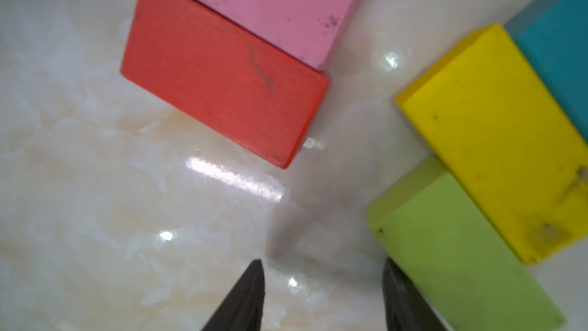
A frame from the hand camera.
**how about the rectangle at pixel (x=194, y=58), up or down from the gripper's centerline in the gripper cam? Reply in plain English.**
Up, in the camera frame.

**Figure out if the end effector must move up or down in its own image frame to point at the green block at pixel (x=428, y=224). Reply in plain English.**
Move the hand up.

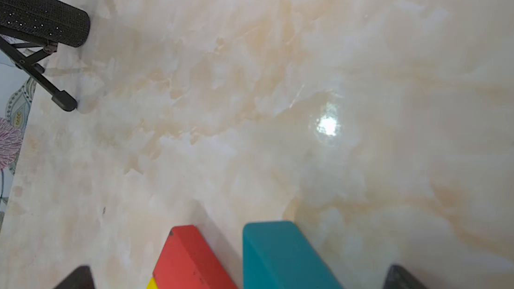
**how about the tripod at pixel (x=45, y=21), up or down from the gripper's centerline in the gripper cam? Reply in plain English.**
Up, in the camera frame.

